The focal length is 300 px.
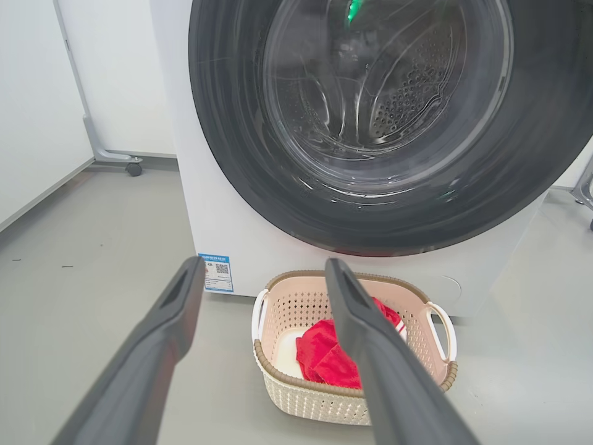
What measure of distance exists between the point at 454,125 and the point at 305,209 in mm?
235

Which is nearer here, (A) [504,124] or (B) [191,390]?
(A) [504,124]

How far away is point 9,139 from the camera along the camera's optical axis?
76.1 centimetres

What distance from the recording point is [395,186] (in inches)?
18.52

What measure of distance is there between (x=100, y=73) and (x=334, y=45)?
99.4 cm

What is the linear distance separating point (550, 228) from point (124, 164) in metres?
1.550

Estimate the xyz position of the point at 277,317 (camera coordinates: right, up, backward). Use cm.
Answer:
(-3.5, -17.5, -56.0)

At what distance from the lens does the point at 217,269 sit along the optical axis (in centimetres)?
60.3

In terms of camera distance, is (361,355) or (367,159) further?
(367,159)

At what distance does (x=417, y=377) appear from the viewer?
0.064 meters

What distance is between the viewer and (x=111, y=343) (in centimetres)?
56.5

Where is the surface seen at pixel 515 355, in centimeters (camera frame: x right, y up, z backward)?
(40.5, -24.7, -59.4)

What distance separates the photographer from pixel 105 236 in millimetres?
853

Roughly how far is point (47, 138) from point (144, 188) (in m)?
0.341

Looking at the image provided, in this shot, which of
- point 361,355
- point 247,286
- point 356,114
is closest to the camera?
point 361,355

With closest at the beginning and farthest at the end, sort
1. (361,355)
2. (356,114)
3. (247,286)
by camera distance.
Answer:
(361,355), (356,114), (247,286)

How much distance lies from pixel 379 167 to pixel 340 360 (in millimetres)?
295

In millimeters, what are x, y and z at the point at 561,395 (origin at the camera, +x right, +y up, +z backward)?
(443, -290, -531)

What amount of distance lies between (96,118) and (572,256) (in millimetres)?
1610

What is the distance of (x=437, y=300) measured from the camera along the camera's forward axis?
0.599 meters

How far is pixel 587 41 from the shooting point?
1.025ft

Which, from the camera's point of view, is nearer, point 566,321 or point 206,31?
point 206,31

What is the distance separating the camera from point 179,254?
0.791 m
